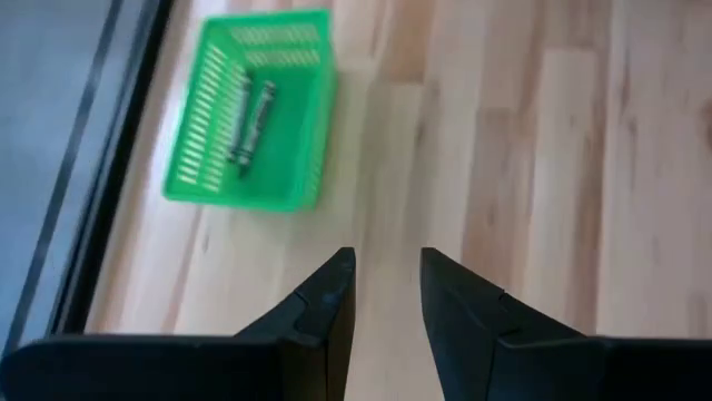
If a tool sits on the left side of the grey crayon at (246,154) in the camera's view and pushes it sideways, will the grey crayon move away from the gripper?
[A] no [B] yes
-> A
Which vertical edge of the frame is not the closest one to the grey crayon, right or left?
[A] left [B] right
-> B
